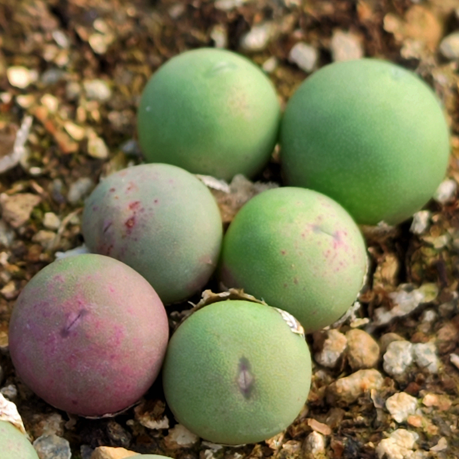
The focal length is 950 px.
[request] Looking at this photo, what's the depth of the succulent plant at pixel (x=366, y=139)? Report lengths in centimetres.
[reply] 9.8cm, roughly.
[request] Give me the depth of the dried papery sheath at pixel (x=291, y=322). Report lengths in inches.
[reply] About 3.6in from the camera.
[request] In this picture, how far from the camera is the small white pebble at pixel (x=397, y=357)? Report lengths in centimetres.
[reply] Depth: 9.9cm.
